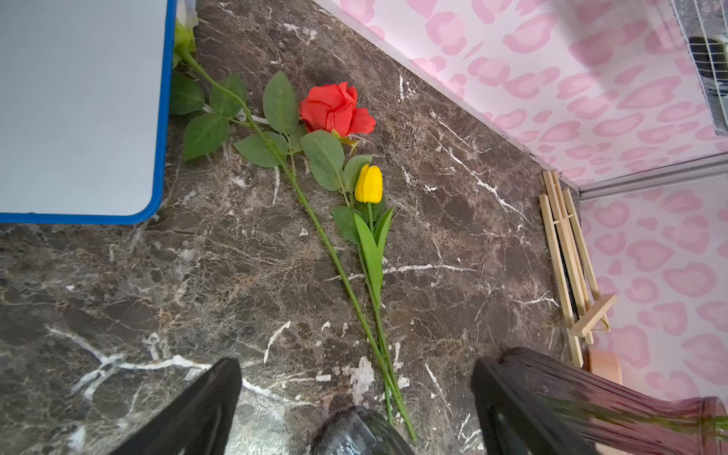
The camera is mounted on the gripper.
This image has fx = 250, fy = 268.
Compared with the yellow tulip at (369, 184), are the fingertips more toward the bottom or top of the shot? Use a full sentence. The fingertips are closer to the bottom edge than the yellow tulip at (369, 184).
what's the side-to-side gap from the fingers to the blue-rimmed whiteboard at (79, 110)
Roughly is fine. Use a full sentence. Measured sideways from the fingers, the position of the blue-rimmed whiteboard at (79, 110) is 20 centimetres left.
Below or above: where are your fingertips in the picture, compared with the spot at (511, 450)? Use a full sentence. In the picture, the fingertips are above the spot at (511, 450).
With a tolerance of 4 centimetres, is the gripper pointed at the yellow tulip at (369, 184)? yes
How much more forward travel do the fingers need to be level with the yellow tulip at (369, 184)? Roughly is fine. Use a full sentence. The forward offset of the yellow tulip at (369, 184) from the gripper's fingertips along the approach axis is 23 centimetres.
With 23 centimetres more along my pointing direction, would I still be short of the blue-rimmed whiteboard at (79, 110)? no
